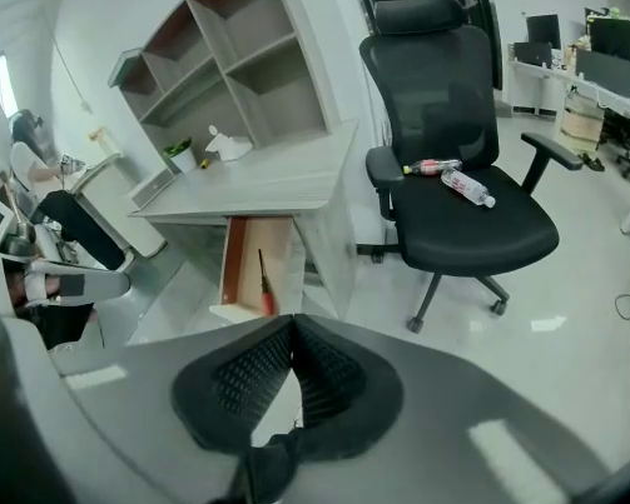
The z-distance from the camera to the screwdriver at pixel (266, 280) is 19 in.
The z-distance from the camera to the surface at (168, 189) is 26 in.
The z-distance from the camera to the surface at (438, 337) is 28 in.
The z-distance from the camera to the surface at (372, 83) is 22 in.
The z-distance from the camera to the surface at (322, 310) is 33 in.
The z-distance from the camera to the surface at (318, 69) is 14 in.
